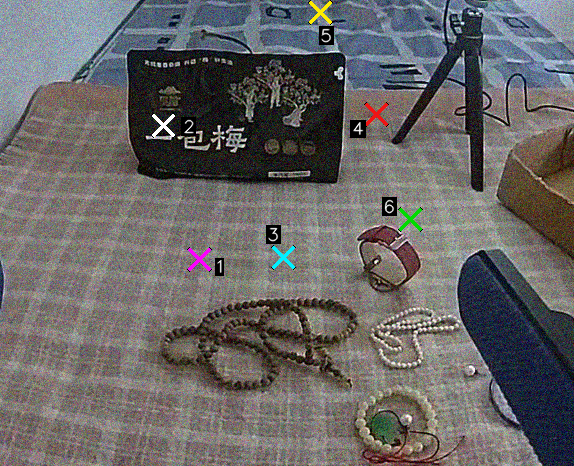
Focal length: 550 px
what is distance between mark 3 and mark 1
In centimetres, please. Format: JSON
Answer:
{"result_cm": 8.0}
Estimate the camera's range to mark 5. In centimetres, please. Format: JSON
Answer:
{"result_cm": 118.4}
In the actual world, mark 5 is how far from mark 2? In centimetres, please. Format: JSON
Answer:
{"result_cm": 73.9}
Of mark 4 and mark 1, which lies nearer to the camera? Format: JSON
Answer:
{"result": "mark 1"}
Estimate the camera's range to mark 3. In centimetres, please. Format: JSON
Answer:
{"result_cm": 53.0}
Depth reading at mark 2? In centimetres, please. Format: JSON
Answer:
{"result_cm": 59.1}
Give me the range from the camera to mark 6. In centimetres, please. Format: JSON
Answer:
{"result_cm": 57.9}
